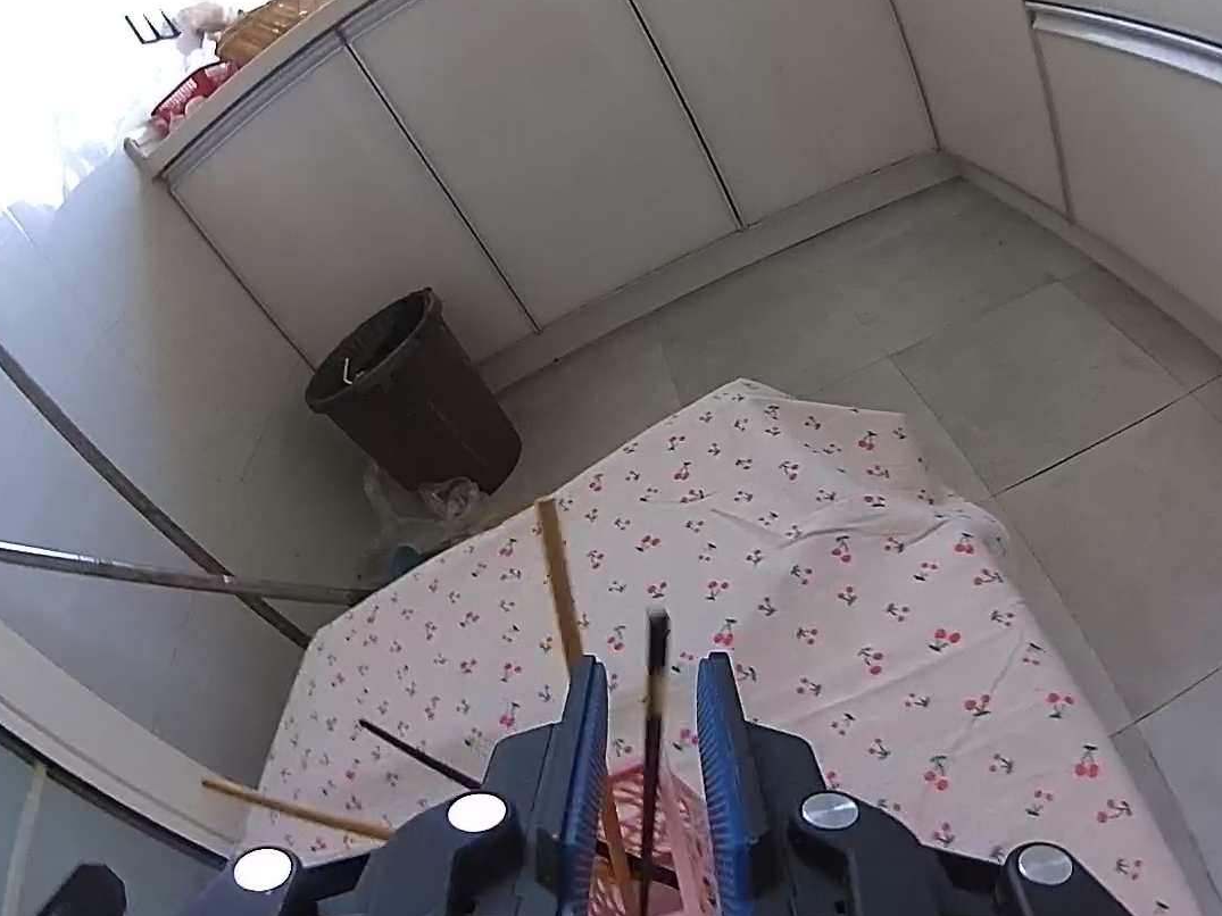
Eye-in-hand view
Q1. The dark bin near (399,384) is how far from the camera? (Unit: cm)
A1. 93.7 centimeters

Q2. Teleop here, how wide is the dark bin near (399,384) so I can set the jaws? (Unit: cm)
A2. 21.6 centimeters

